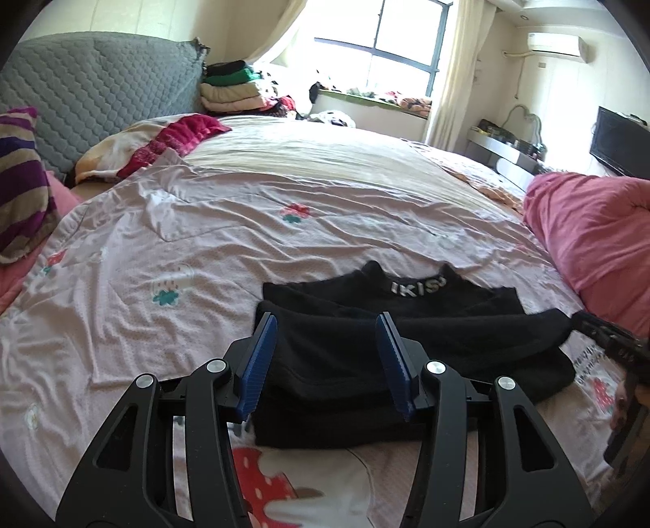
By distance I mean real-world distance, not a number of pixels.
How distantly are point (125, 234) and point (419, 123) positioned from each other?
2987mm

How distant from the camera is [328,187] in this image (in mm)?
555

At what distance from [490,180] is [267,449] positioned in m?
1.449

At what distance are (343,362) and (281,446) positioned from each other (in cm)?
9.7

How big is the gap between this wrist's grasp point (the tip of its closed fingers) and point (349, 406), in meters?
0.101

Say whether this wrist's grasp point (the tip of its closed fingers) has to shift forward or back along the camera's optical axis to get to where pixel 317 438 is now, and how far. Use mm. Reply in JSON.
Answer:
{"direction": "forward", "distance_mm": 32}

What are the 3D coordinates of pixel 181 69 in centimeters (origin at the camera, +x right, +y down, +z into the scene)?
(-84.2, -112.3, 97.3)

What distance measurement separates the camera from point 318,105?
2.314m

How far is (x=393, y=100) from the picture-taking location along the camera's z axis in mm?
2367

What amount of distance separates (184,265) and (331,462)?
0.301 metres

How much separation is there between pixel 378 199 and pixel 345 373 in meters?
0.438

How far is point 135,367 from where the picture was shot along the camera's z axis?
18.7cm

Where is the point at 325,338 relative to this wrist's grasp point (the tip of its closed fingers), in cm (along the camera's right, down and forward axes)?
(0.1, 4.2, 10.4)

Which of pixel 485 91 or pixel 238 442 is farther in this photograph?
pixel 485 91

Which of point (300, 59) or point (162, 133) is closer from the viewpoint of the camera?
point (162, 133)

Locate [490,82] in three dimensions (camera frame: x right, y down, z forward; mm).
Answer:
(2036, -2166, 1960)

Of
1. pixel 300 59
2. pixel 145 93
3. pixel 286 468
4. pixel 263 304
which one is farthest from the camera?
pixel 300 59

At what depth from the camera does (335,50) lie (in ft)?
7.733

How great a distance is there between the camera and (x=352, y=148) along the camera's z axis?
100.5 cm

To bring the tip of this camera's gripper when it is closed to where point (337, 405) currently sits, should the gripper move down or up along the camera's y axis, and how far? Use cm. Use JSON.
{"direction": "down", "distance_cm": 8.4}

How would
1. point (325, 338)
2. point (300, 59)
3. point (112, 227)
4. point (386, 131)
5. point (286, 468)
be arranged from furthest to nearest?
1. point (386, 131)
2. point (300, 59)
3. point (112, 227)
4. point (325, 338)
5. point (286, 468)

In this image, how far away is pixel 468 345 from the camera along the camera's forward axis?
235 mm

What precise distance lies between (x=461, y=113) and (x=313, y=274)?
2.989 metres

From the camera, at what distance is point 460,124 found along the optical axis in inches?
90.60

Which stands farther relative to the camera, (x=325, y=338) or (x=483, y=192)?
(x=483, y=192)

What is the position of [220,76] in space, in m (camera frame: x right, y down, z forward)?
(-0.729, -1.288, 1.301)

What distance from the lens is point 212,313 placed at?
0.866 feet
